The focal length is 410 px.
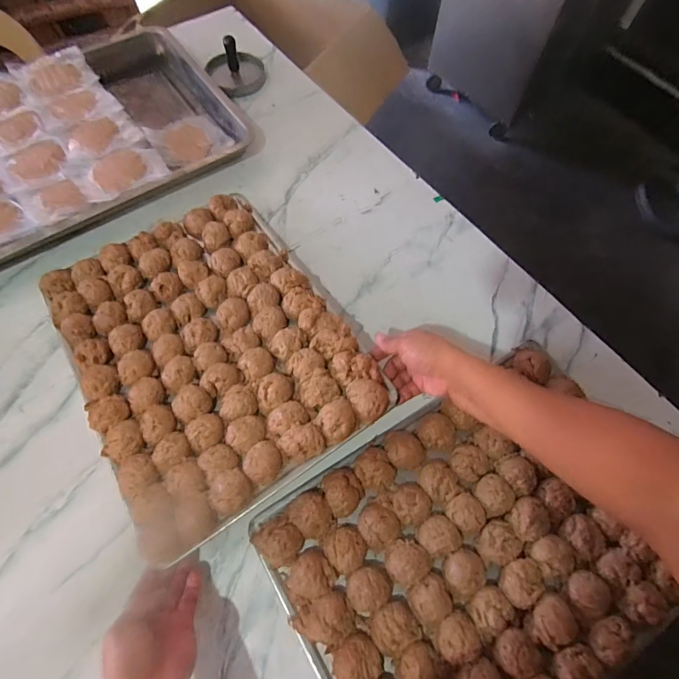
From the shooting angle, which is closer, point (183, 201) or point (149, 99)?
point (183, 201)

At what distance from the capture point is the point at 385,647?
414 mm

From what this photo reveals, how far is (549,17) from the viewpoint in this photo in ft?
4.339

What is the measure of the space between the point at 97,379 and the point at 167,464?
156 millimetres

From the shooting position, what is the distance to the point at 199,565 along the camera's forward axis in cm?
45.3

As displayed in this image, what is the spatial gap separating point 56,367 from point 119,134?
40.6cm

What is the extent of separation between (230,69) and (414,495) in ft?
2.765

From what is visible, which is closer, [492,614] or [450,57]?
[492,614]

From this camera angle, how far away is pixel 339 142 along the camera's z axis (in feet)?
2.430

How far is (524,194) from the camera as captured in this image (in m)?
1.801

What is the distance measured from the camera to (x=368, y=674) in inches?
15.86

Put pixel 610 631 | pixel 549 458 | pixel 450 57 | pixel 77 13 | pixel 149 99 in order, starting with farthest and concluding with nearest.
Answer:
pixel 450 57 → pixel 77 13 → pixel 149 99 → pixel 610 631 → pixel 549 458

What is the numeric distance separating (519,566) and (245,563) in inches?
11.90

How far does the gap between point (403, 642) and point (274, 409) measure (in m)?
0.276

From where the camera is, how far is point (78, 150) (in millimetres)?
658

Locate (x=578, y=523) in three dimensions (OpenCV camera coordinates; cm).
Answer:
(26.9, 20.8, 45.9)

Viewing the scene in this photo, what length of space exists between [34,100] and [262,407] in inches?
27.56

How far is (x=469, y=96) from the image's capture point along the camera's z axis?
171.0 centimetres

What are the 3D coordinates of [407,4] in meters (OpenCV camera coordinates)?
(0.281, -1.384, 1.680)

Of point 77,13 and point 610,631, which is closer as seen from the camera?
point 610,631

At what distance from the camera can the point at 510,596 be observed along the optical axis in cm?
43.4

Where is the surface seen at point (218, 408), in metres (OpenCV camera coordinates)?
(-0.149, 0.085, 0.498)

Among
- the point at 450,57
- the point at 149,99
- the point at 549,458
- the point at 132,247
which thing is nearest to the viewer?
the point at 549,458
